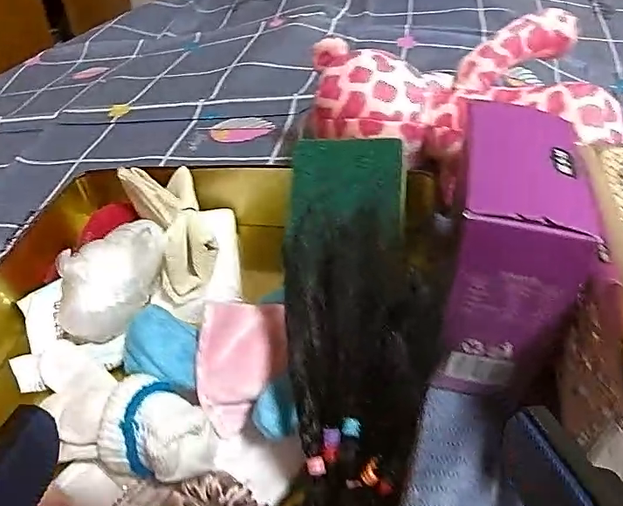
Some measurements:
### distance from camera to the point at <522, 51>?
33.1 cm

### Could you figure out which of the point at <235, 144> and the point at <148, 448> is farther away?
the point at <235, 144>

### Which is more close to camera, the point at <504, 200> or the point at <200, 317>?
the point at <504, 200>

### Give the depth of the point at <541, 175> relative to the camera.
21.5 cm

